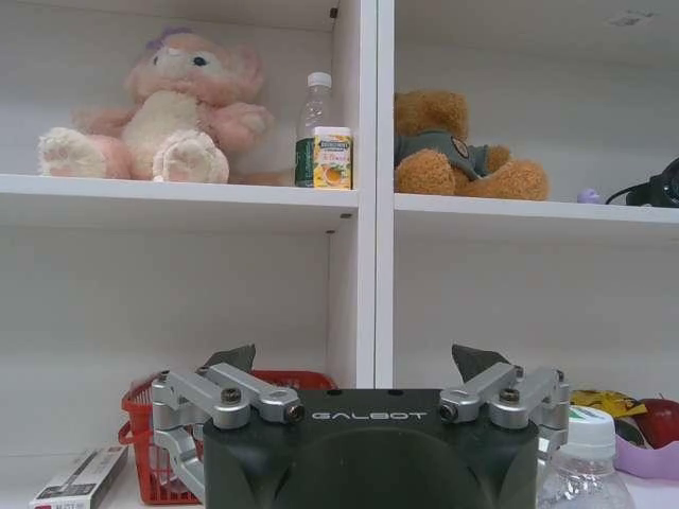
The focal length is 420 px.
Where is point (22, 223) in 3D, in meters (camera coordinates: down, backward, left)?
(-0.048, -0.577, 0.438)

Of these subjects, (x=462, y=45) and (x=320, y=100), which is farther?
(x=462, y=45)

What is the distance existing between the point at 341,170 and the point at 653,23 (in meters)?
0.599

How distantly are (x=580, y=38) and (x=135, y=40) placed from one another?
2.388 feet

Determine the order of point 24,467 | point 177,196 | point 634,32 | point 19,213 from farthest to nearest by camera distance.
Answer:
point 634,32, point 24,467, point 19,213, point 177,196

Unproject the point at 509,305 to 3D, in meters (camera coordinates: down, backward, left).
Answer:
(0.083, -0.706, -0.299)

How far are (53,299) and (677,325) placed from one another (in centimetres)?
104.8

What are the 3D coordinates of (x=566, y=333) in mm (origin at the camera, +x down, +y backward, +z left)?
(133, -717, -402)

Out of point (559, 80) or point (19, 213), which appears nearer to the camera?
point (19, 213)

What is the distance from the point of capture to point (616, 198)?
730 mm

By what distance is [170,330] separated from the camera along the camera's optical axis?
623mm

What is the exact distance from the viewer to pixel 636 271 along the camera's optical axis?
29.26 inches

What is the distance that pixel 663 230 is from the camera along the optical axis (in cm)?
55.1

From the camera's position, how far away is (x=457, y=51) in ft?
2.365

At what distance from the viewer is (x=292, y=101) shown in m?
0.675

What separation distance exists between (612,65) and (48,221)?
979 mm

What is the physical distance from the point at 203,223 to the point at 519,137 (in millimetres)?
558

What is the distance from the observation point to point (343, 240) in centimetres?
53.2

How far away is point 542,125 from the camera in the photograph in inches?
29.04

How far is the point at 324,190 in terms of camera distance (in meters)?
0.430

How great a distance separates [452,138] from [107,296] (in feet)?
1.821

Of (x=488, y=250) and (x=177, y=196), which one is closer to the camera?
(x=177, y=196)

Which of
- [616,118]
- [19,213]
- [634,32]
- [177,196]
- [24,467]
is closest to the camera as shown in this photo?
[177,196]
